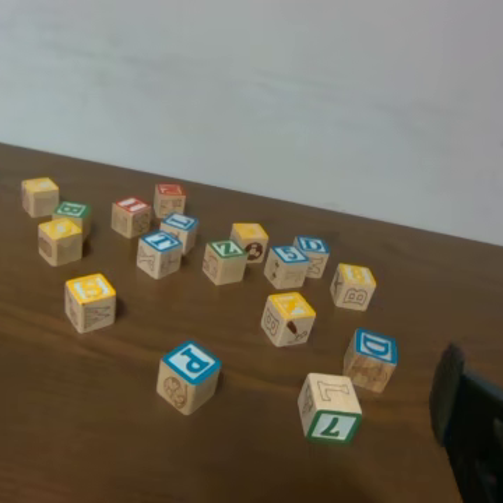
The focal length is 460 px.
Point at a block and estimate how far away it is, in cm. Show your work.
Pixel: (187, 365)
Opposite edges: (167, 399), (208, 352)
Apparent size = sqrt((208 - 167)^2 + (399 - 352)^2) = 62 px
Real size: about 4.2 cm
Depth = focal length * real size / apparent size = 460 * 4.2 / 62 = 31.2 cm
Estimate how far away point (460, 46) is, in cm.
51.2
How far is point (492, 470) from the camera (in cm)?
8.0
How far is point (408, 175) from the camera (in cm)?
59.1
